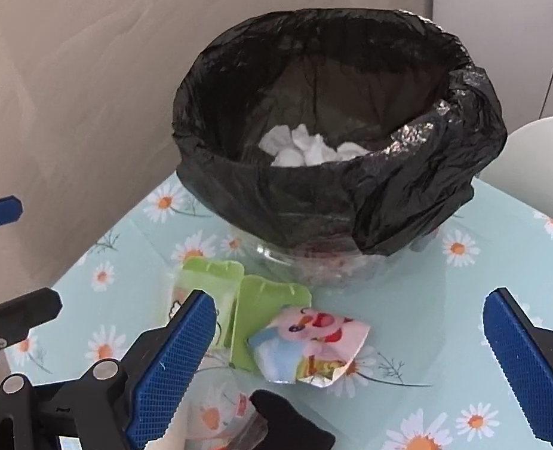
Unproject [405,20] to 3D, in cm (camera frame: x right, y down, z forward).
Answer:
(11.5, -19.2, 29.0)

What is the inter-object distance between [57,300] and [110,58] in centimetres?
51.3

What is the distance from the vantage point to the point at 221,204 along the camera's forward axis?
10.00 inches

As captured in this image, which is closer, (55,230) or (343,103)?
(343,103)

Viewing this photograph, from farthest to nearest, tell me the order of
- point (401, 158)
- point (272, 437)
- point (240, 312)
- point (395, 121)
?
point (395, 121)
point (240, 312)
point (272, 437)
point (401, 158)

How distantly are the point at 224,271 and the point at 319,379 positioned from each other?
13.6 centimetres

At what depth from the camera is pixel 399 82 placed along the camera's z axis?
1.148ft

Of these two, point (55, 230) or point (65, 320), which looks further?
point (55, 230)

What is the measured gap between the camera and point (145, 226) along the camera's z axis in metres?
0.458

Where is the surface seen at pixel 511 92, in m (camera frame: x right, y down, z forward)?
(0.846, -0.480, 1.080)

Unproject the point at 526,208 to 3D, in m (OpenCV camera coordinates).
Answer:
(0.278, -0.015, 0.343)

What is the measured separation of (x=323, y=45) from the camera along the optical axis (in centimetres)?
35.8

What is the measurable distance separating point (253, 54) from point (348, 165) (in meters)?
0.222

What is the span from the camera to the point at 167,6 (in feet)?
1.770

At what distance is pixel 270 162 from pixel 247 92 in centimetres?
8.2

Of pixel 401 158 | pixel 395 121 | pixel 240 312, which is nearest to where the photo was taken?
pixel 401 158

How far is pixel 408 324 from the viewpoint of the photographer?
1.027 feet

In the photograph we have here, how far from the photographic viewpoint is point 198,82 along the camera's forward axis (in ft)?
0.989

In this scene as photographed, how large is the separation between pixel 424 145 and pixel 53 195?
629 millimetres

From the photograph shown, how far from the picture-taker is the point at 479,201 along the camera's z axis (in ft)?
1.198

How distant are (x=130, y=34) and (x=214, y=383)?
21.17 inches

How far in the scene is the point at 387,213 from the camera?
0.676 feet
